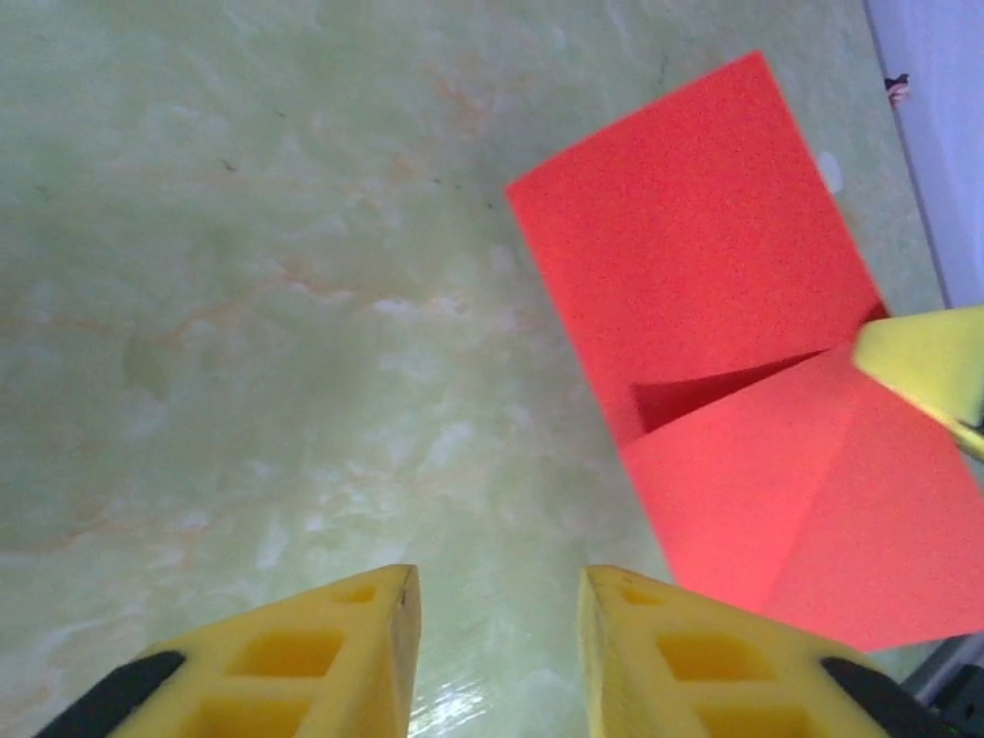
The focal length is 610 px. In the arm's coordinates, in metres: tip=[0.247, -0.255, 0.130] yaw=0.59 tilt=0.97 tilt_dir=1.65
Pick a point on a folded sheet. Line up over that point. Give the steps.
Folded sheet: pixel (723, 308)
Spot straight below the gripper: (280, 549)
Gap right in the image ≈ 0.114 m
Gap up in the image ≈ 0.080 m
Image right, in the arm's axes = (cos(yaw), sin(yaw)) = (cos(0.59), sin(0.59)) = (0.831, 0.556)
Image up, in the arm's axes = (-sin(yaw), cos(yaw)) = (-0.556, 0.831)
Move = gap right × image right + gap up × image up = 0.114 × (0.831, 0.556) + 0.080 × (-0.556, 0.831) = (0.050, 0.130) m
Target = tip + move = (0.247, -0.255) + (0.050, 0.130) = (0.297, -0.125) m
Distance to move = √(0.050² + 0.130²) = 0.139 m
Lined up to begin with (within 0.02 m)? 0.139 ≥ 0.02, so no
